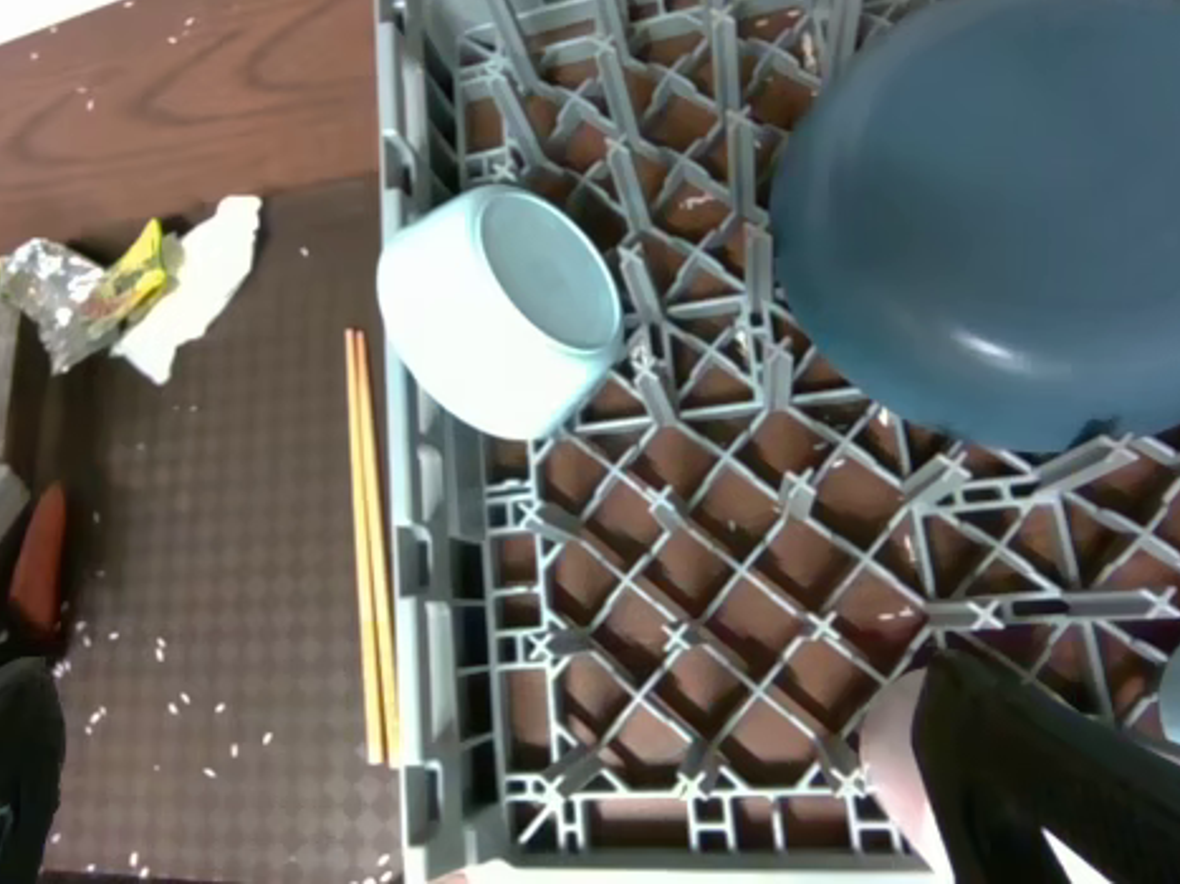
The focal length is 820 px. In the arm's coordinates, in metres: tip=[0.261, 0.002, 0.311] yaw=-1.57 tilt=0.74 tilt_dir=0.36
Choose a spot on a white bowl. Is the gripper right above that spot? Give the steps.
White bowl: pixel (496, 294)
Spot straight below the gripper: (703, 665)
Gap right in the picture ≈ -0.065 m
Gap up in the picture ≈ 0.144 m
Picture right, in the arm's axes = (cos(yaw), sin(yaw)) = (cos(-1.57), sin(-1.57)) = (0.001, -1.000)
Picture up, in the arm's axes = (-sin(yaw), cos(yaw)) = (1.000, 0.001)
Move = gap right × picture right + gap up × picture up = -0.065 × (0.001, -1.000) + 0.144 × (1.000, 0.001) = (0.144, 0.065) m
Target = tip + move = (0.261, 0.002) + (0.144, 0.065) = (0.405, 0.067) m
Distance to move = √(0.144² + 0.065²) = 0.158 m
Lined up (within 0.02 m)? 0.158 ≥ 0.02, so no
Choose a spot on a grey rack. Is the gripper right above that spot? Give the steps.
Grey rack: pixel (569, 97)
Spot straight below the gripper: (703, 665)
Gap right in the picture ≈ -0.055 m
Gap up in the picture ≈ 0.304 m
Picture right, in the arm's axes = (cos(yaw), sin(yaw)) = (cos(-1.57), sin(-1.57)) = (0.001, -1.000)
Picture up, in the arm's axes = (-sin(yaw), cos(yaw)) = (1.000, 0.001)
Move = gap right × picture right + gap up × picture up = -0.055 × (0.001, -1.000) + 0.304 × (1.000, 0.001) = (0.304, 0.055) m
Target = tip + move = (0.261, 0.002) + (0.304, 0.055) = (0.565, 0.057) m
Distance to move = √(0.304² + 0.055²) = 0.309 m
Lined up (within 0.02 m)? 0.309 ≥ 0.02, so no
